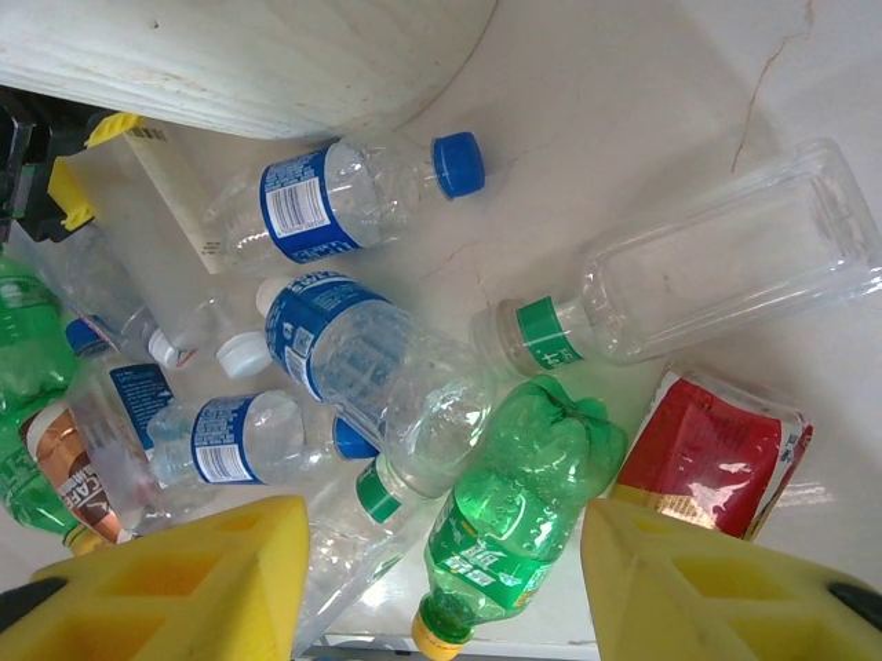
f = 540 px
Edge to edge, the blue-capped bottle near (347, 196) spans 52 millimeters.
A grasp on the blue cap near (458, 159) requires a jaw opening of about 23 millimeters.
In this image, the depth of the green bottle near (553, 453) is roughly 239 millimeters.
